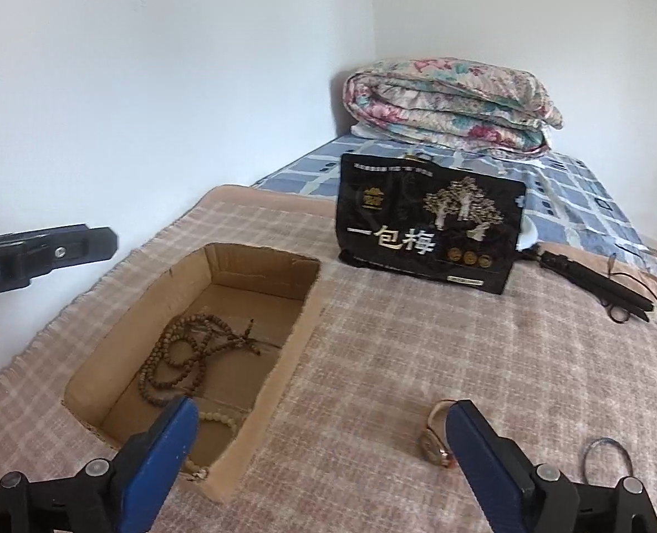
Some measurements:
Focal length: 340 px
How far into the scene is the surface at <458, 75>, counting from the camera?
0.909 m
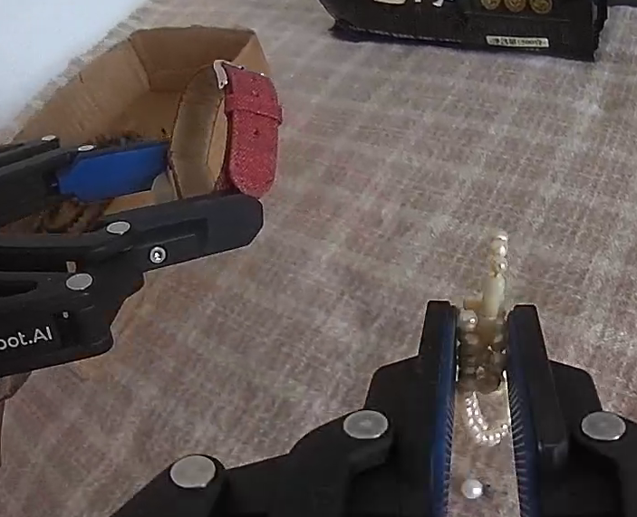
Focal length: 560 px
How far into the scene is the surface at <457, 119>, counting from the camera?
0.346 m
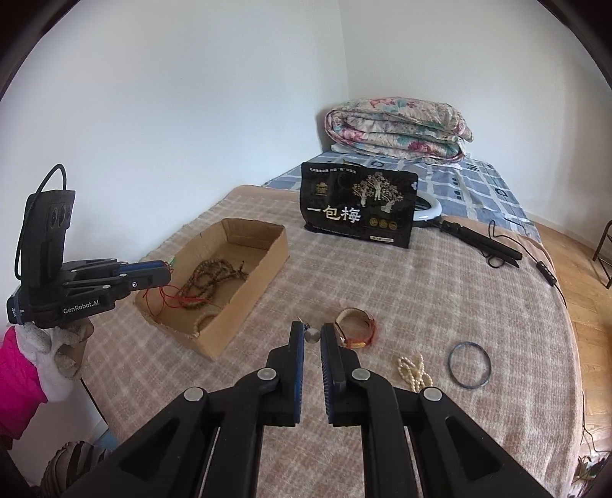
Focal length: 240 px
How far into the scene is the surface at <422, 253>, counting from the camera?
0.423 m
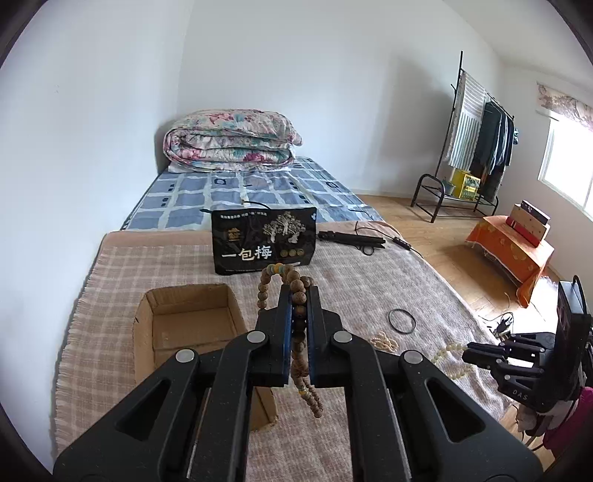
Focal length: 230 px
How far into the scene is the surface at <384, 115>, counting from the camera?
1.708 m
